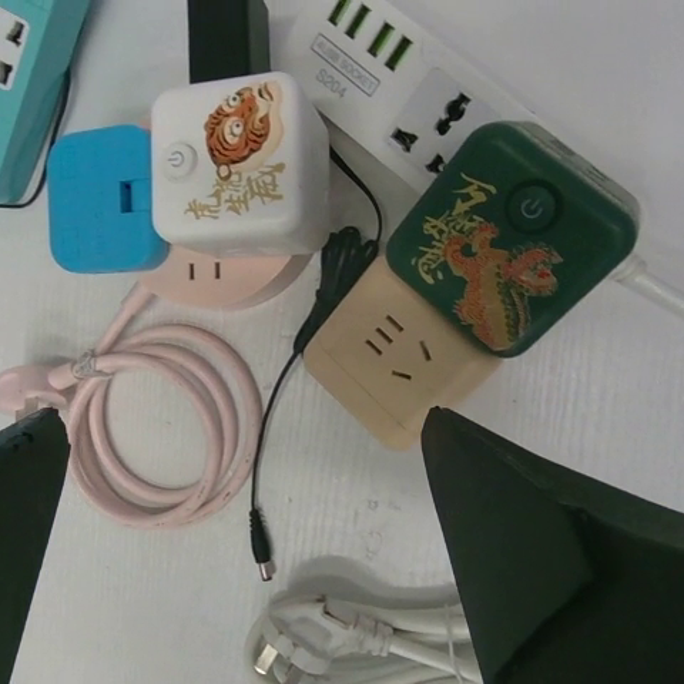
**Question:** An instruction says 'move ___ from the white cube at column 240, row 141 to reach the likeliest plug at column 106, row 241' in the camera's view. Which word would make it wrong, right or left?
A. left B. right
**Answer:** B

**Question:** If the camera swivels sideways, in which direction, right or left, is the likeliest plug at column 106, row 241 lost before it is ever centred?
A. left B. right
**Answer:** B

